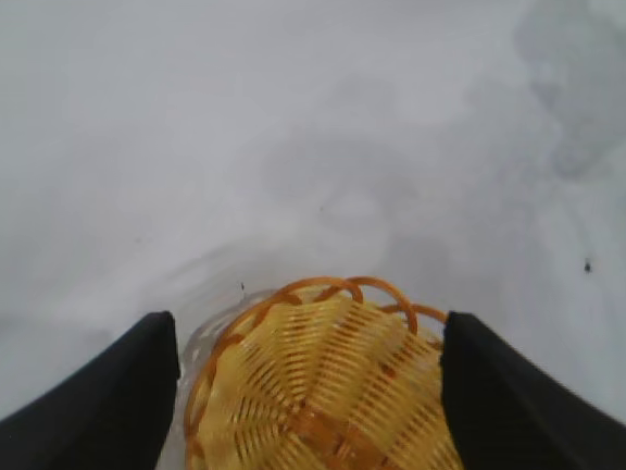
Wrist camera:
Measured from the camera, the closer of the spot at (x=493, y=334) and the spot at (x=417, y=99) is the spot at (x=493, y=334).
In the real scene, the spot at (x=310, y=376) and the spot at (x=267, y=267) are separated by 6.4 centimetres, point to point.
The distance from the spot at (x=71, y=311) to the spot at (x=138, y=239) is 4.2 centimetres.
The camera sees the spot at (x=71, y=311) at a depth of 24.0 centimetres.
The Euclidean distance from the spot at (x=493, y=334) to the spot at (x=23, y=211) measures 21.2 centimetres.
